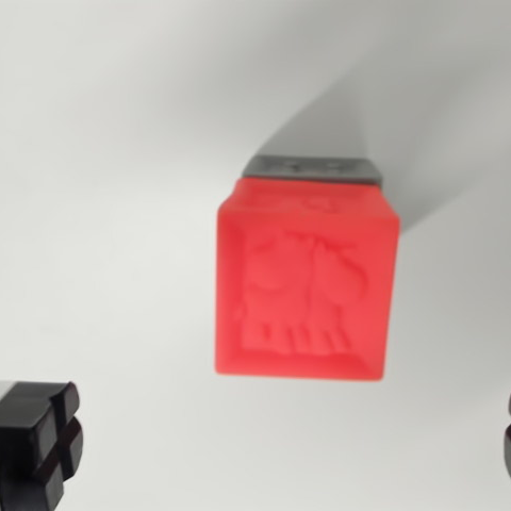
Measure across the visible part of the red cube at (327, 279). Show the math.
Actual size ≈ 5.3 cm
Opposite edges: (218, 275), (392, 282)
Apparent size = sqrt((392 - 218)^2 + (282 - 275)^2) = 174 px
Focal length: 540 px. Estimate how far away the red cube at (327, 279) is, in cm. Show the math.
Distance = focal length * actual size / apparent size = 540 * 5.3 / 174 = 16.4 cm
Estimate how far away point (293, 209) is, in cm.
16.4
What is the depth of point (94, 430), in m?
0.303
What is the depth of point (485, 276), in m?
0.273
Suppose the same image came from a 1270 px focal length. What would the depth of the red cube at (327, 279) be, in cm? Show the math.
Distance = focal length * actual size / apparent size = 1270 * 5.3 / 174 = 38.7 cm
